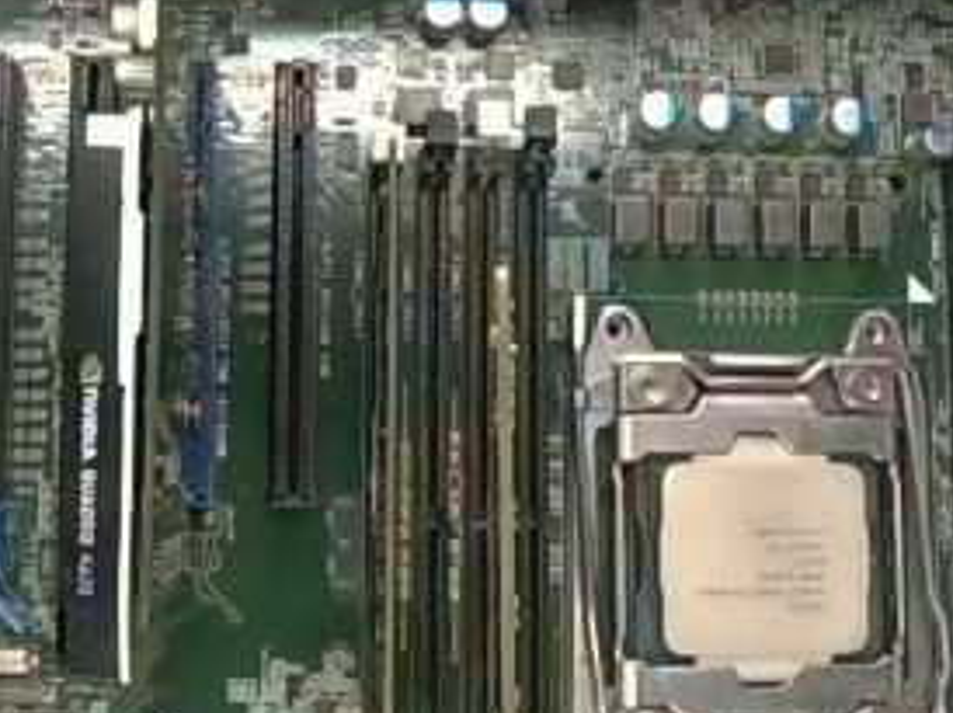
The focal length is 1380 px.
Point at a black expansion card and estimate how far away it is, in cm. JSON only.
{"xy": [102, 398], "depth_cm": 21.0}
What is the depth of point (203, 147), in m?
0.28
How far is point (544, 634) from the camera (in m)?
0.28
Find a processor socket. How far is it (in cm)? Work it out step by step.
Pixel: (763, 561)
Edge pixels: (568, 561), (929, 551)
Size in pixels = √((929 − 568)² + (561 − 551)²) = 361 px
Actual size ≈ 7.6 cm
Depth = focal length × actual size ÷ size in pixels = 1380 × 7.6 ÷ 361 = 29.1 cm
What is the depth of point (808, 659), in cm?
27.9
